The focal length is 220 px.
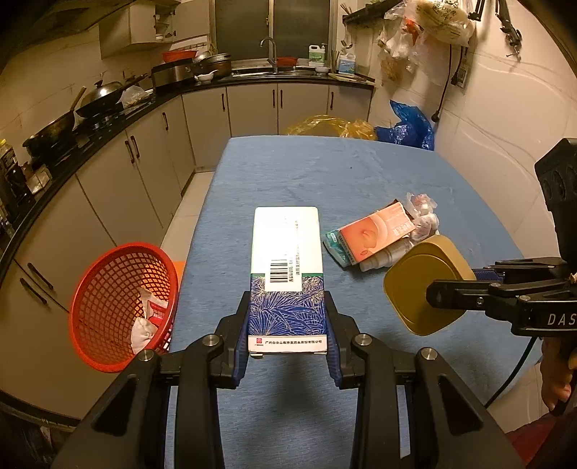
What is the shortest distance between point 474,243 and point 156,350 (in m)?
0.544

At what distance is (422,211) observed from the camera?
0.294m

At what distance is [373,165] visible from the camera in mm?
484

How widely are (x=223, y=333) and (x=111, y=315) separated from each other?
0.364 metres

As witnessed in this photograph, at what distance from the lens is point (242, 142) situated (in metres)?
0.544

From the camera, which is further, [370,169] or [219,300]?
[370,169]

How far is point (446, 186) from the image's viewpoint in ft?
1.486

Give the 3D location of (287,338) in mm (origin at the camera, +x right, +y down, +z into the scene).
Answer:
(0, 43, 90)

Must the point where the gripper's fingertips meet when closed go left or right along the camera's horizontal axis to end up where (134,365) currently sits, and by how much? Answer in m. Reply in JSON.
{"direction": "left", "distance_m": 0.055}

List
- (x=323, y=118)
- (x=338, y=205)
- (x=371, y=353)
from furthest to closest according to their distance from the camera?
(x=323, y=118), (x=338, y=205), (x=371, y=353)

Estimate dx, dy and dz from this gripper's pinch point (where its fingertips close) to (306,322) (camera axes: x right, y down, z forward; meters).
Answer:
(0.009, 0.002, -0.037)

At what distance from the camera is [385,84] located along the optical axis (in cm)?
107.9

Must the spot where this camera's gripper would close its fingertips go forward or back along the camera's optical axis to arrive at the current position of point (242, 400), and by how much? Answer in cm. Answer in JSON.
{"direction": "forward", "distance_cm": 4.0}

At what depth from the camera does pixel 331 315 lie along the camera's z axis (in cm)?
9.3

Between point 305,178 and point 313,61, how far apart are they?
188.9 centimetres

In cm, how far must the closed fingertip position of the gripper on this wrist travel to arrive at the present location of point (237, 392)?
13.2

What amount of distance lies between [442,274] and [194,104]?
5.820ft

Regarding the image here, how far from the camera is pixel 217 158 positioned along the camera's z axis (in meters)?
1.703

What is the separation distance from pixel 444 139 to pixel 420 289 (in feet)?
3.022

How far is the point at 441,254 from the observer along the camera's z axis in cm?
12.2

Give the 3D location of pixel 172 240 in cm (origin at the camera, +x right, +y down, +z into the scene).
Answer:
(-71.7, 0.2, 126.0)

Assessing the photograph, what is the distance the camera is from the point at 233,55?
4.822ft

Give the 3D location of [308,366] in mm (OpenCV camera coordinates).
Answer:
(22, 128, 198)

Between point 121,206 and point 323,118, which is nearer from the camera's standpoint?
point 121,206

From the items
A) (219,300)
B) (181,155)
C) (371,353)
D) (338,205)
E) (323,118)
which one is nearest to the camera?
(371,353)

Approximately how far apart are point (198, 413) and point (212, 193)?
1.264 ft

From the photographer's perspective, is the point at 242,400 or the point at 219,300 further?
the point at 219,300
